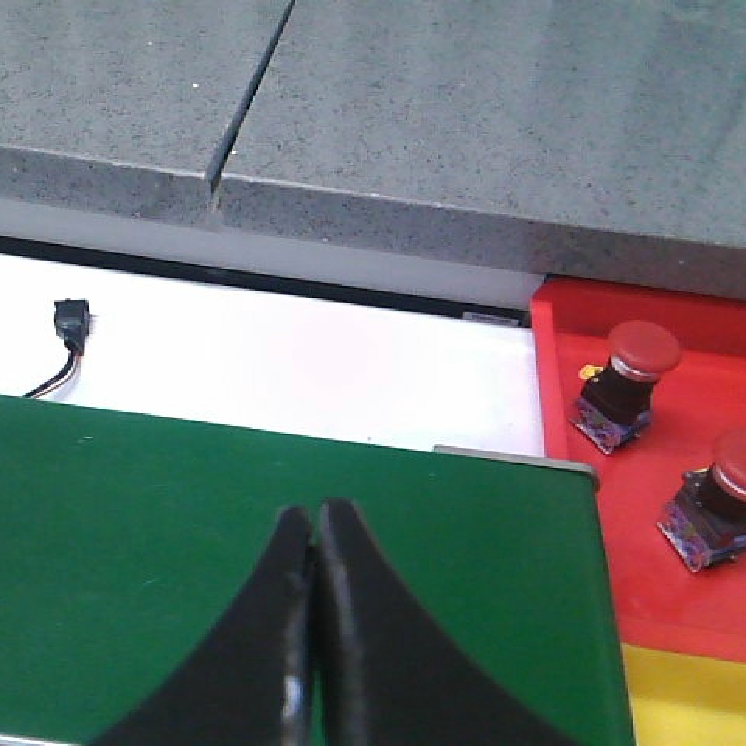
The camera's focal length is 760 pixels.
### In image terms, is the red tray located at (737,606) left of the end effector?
No

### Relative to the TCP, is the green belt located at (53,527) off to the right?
No

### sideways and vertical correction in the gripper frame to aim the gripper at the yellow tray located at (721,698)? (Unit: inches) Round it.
Right by 7 in, down by 8 in

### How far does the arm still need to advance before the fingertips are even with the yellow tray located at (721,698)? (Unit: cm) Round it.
18 cm

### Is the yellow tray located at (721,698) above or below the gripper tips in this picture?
Below

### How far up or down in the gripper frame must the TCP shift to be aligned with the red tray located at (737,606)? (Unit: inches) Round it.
Down by 7 in

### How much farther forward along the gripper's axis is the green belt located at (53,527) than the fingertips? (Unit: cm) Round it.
18 cm

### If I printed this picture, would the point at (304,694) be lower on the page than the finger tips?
Yes

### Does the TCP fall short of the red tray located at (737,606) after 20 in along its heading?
No

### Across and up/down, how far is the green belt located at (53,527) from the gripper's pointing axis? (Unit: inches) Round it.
Left by 4 in, down by 4 in

